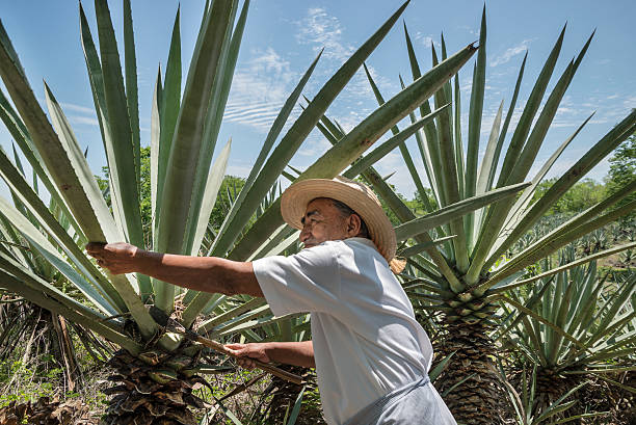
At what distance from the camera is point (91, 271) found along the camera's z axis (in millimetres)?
1483

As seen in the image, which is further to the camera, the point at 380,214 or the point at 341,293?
the point at 380,214

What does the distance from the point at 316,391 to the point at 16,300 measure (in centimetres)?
244

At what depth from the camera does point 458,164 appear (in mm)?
3104

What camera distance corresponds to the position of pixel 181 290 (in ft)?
5.89

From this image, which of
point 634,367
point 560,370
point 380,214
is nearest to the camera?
point 380,214

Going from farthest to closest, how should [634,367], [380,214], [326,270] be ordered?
[634,367] > [380,214] > [326,270]

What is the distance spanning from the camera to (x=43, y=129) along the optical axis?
1.09 meters

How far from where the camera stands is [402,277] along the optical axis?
3148 millimetres

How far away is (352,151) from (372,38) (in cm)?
38

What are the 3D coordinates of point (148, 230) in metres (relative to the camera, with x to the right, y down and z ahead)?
(-1.03, 0.11, 2.69)

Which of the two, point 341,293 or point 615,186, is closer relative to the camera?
point 341,293

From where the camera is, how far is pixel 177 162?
128 centimetres

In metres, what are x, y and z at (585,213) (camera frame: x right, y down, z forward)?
(1.37, 0.01, 2.28)

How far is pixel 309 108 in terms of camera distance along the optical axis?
1476mm

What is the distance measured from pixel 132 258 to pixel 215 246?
512 millimetres

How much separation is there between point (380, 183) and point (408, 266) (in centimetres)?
231

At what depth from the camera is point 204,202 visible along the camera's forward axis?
2164mm

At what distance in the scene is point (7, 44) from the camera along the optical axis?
1686 millimetres

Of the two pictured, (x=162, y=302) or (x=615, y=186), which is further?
(x=615, y=186)

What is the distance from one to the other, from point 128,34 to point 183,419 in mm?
1660

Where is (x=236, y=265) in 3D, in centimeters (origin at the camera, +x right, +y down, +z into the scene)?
(-24, 16, 131)

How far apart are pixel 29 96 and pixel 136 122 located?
944mm
